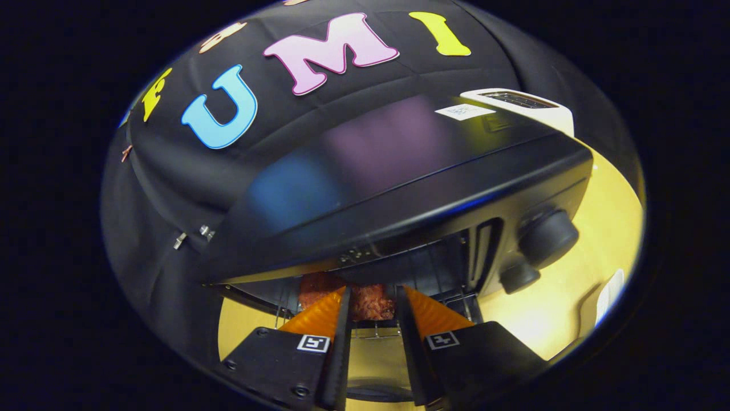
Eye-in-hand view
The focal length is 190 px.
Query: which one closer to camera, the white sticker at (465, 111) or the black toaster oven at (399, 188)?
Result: The black toaster oven
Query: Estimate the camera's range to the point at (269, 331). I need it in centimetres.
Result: 6.5 centimetres
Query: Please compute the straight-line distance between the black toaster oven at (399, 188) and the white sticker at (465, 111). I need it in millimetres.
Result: 90 millimetres
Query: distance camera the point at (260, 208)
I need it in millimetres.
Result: 135 millimetres
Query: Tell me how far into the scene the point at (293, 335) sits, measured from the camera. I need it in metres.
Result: 0.065 metres
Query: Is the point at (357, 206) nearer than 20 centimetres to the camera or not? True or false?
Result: True
